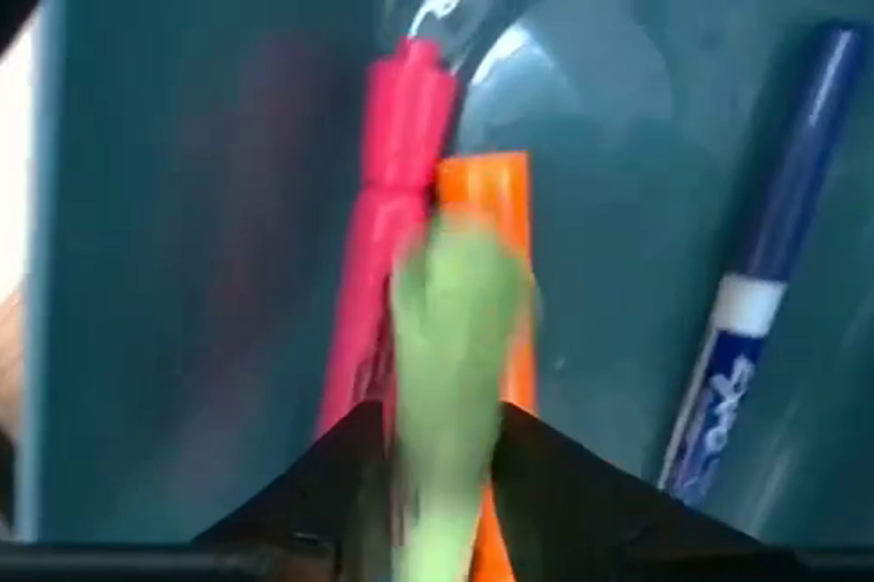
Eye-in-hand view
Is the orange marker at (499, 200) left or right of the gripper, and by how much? Right by 1.2 centimeters
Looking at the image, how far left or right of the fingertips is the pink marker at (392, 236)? Left by 0.9 centimeters
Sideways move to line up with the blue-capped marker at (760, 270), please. Right by 6.6 centimeters
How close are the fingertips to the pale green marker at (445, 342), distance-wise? 2.3 centimeters
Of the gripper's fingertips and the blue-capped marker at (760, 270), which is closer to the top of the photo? The blue-capped marker at (760, 270)
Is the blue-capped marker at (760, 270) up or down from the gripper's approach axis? Up
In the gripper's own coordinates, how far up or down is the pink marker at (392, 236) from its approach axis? Up by 3.3 centimeters
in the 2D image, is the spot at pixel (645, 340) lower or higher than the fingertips Higher
